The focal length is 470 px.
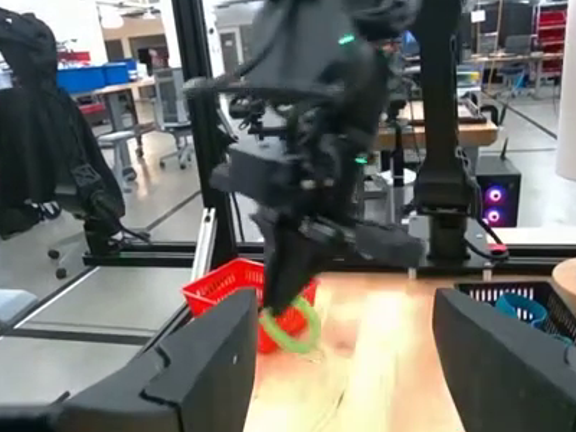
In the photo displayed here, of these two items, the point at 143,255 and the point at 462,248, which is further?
the point at 143,255

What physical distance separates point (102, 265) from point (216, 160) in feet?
1.03

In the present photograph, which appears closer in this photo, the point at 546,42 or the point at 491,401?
the point at 491,401

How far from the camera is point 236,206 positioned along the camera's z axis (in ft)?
2.62

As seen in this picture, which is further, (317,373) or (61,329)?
(61,329)

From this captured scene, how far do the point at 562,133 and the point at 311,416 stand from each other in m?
0.42

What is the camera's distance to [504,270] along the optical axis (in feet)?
2.19

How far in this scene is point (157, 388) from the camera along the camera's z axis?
0.201 ft

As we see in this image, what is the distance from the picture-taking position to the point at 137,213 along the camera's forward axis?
11.918ft

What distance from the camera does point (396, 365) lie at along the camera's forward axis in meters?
0.50

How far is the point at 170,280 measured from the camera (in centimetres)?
270.3

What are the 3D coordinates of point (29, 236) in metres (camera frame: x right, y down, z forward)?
(-1.960, 0.161, 3.618)

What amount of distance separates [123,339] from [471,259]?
185.9 centimetres

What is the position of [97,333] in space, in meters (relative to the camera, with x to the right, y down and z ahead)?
(-0.894, 0.552, 2.215)

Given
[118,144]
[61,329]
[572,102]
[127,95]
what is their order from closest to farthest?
[572,102] < [61,329] < [118,144] < [127,95]

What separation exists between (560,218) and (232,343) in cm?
318.3

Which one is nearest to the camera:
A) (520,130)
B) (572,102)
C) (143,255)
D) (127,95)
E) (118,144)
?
(572,102)

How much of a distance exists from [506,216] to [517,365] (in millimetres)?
2619

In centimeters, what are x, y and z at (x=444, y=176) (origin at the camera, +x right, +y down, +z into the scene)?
(21.3, -5.4, 62.9)

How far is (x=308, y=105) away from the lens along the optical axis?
284 mm

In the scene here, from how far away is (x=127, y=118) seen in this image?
4507 millimetres

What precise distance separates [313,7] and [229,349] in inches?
9.50

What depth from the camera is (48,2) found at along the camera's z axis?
15.336ft
